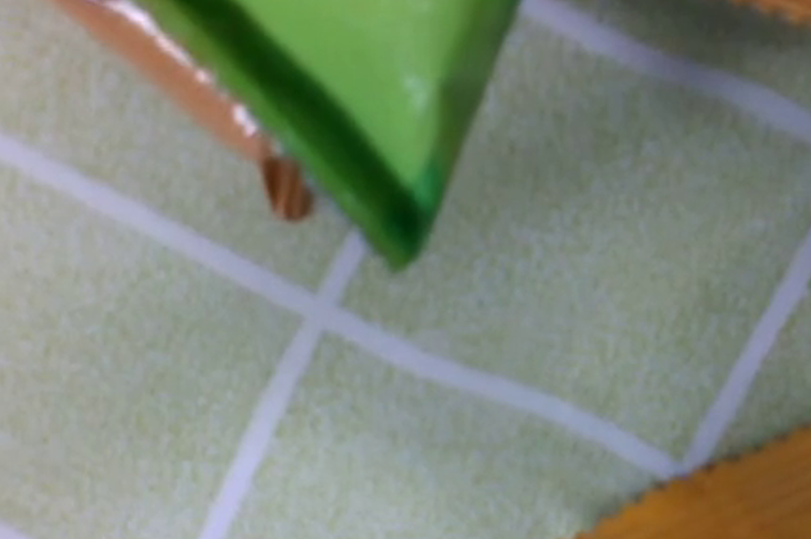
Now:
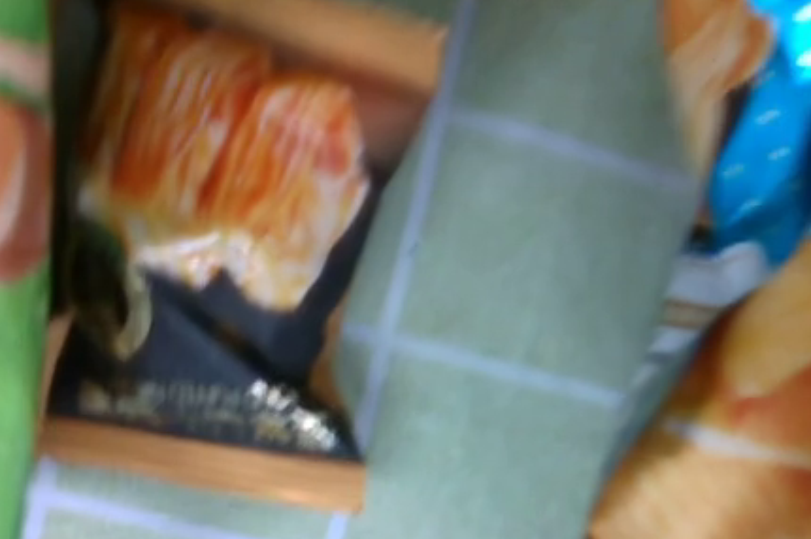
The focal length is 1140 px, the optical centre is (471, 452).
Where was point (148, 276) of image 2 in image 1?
out of view
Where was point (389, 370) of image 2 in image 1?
out of view
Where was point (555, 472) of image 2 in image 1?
out of view
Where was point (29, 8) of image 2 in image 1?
out of view
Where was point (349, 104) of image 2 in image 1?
out of view
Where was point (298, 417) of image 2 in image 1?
out of view
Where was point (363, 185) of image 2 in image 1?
out of view
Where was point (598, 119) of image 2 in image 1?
out of view
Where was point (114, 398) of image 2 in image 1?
out of view
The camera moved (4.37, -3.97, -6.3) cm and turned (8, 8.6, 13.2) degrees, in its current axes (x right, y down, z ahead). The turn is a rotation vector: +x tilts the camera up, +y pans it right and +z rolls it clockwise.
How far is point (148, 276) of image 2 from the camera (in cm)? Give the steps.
Same point in image 1: out of view, so can't triangulate
Depth by eye ≈ 17.1 cm
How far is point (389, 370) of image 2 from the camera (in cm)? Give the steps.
Same point in image 1: out of view, so can't triangulate
Depth by eye ≈ 19.7 cm
